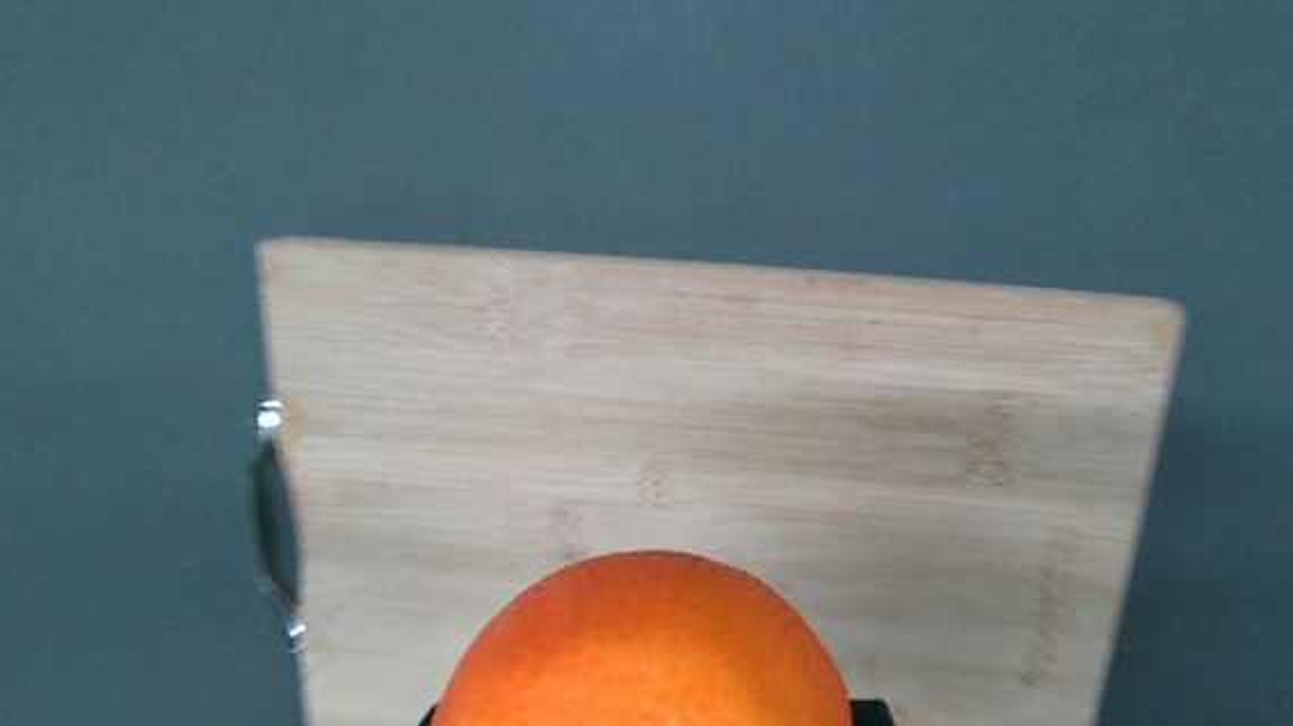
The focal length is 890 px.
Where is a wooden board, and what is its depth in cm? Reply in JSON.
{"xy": [921, 455], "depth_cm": 32.5}
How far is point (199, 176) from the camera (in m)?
0.330
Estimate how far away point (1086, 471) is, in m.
0.321
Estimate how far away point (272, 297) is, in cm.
33.1
